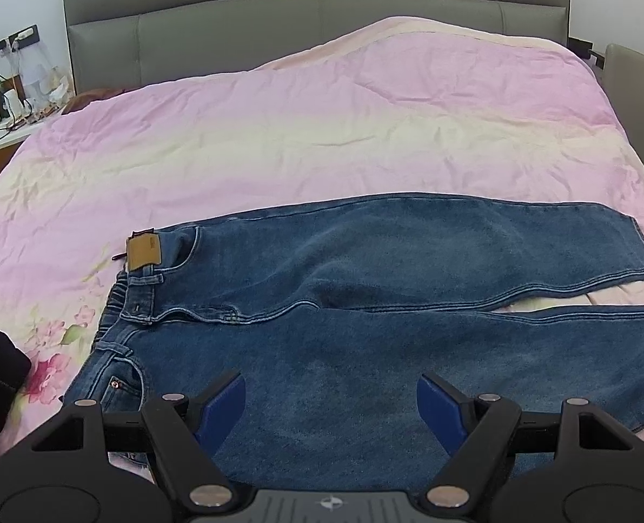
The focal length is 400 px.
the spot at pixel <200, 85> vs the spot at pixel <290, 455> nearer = The spot at pixel <290, 455>
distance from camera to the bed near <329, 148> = 712 millimetres
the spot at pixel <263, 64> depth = 1101 millimetres
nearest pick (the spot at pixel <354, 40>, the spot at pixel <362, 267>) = The spot at pixel <362, 267>
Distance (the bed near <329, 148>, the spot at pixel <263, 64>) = 584 millimetres
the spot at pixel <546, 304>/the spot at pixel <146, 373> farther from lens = The spot at pixel <546, 304>
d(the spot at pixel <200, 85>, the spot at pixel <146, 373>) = 801 millimetres
